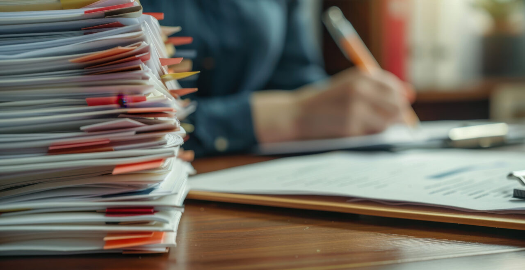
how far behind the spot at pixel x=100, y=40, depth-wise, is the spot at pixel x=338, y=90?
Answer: 29.2 cm.
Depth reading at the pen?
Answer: 57.7 cm.
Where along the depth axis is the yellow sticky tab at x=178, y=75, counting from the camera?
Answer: 28.7 cm.
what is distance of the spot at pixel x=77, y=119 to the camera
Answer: 27.7 cm.
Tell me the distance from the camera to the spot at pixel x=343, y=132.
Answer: 55.9 cm.
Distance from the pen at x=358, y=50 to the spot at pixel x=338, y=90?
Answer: 5.1 cm.
